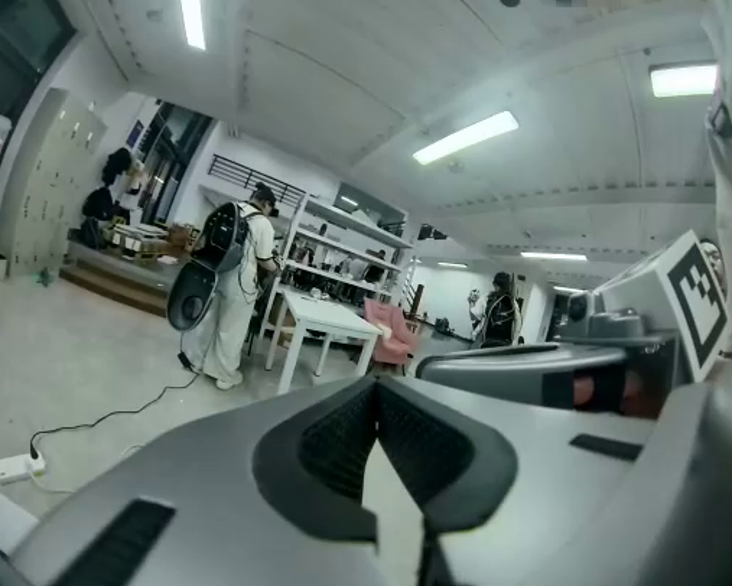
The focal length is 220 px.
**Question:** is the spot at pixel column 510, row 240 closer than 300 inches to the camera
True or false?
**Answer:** true

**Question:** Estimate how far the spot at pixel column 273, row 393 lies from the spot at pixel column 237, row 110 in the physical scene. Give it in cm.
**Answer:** About 346 centimeters.

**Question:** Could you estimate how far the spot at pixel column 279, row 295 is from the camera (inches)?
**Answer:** About 106 inches from the camera.

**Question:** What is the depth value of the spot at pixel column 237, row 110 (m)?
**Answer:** Around 2.14 meters.

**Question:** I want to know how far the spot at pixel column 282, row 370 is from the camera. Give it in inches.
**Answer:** It's about 80 inches away.

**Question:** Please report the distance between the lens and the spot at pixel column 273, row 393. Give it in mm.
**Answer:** The depth is 1596 millimeters.

